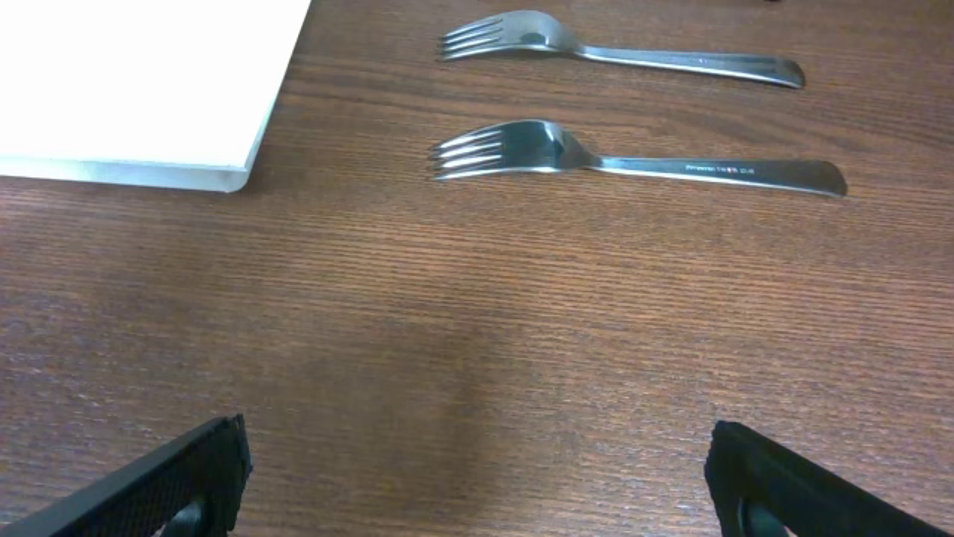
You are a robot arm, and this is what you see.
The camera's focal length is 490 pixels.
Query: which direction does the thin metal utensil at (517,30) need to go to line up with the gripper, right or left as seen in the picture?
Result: Left
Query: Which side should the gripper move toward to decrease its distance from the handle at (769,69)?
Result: Right
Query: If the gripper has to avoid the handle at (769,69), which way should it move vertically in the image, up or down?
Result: Down
